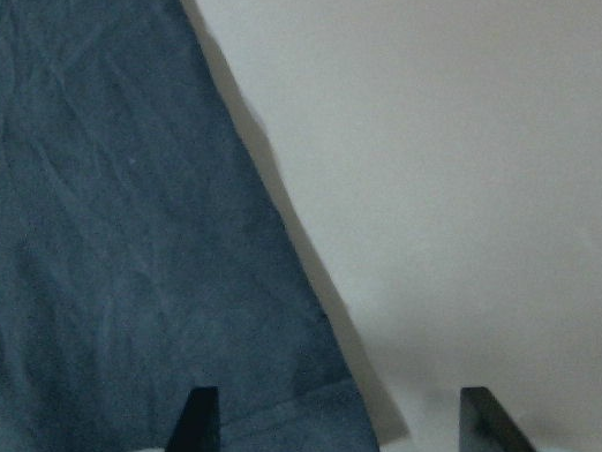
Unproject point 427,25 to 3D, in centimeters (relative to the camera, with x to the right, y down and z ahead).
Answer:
(4.1, -6.5, 17.3)

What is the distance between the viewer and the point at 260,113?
0.192m

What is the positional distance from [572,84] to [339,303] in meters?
0.096

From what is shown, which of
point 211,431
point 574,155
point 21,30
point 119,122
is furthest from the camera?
point 21,30

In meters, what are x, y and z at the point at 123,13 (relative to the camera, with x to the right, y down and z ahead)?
(-0.073, -0.088, 0.219)

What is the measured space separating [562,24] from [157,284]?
158mm

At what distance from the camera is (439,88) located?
16.9 centimetres

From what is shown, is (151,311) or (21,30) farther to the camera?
(21,30)

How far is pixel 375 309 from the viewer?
0.169m

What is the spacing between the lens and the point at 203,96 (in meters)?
0.199

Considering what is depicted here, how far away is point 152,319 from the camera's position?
7.65 inches

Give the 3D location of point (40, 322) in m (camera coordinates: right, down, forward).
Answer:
(-0.103, 0.038, 0.212)

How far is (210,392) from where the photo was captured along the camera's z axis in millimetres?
137

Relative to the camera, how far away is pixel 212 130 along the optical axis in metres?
0.195

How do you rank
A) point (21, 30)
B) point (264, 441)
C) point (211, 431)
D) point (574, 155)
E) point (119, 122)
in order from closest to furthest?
point (211, 431) < point (574, 155) < point (264, 441) < point (119, 122) < point (21, 30)

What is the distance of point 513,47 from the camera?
162 mm

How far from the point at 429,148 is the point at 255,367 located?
9.1 cm

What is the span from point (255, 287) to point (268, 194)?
3.2 cm

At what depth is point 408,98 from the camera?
0.172 meters

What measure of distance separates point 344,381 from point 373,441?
0.019m

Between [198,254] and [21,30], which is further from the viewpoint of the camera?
[21,30]

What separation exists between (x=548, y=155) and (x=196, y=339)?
128mm

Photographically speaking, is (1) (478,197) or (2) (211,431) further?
(1) (478,197)
